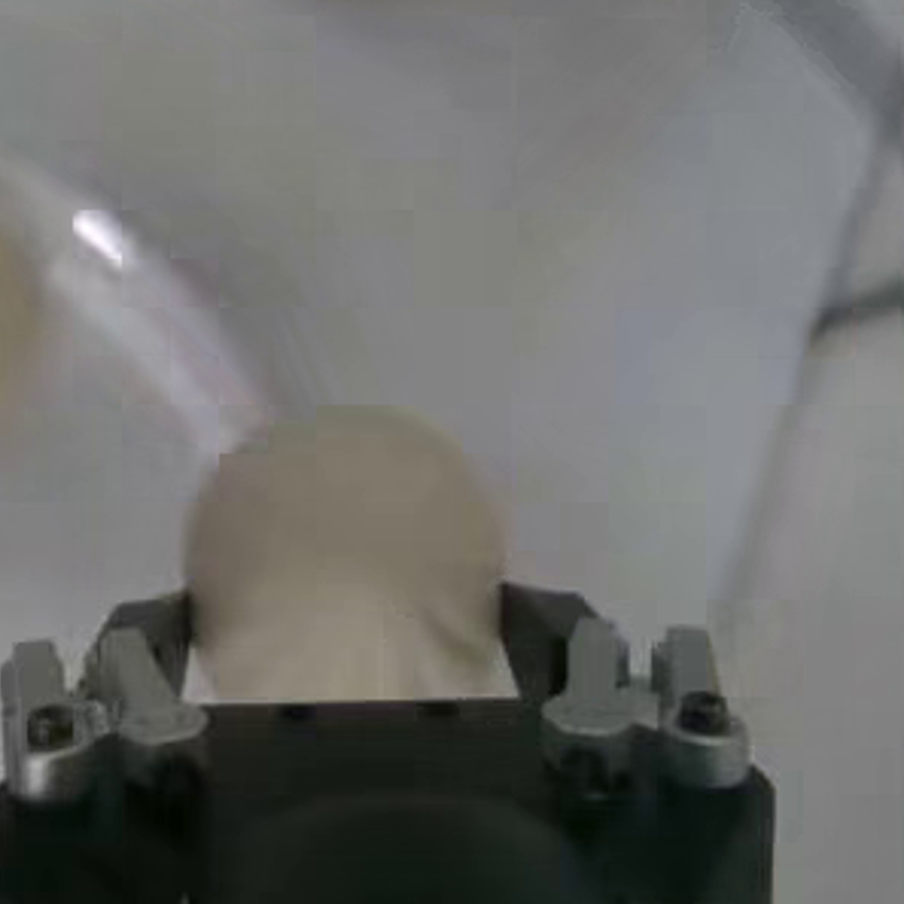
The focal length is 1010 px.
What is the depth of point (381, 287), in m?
0.387
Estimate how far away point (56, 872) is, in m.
0.130
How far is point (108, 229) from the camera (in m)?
0.332
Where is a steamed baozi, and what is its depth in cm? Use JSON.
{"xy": [345, 549], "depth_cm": 23.1}
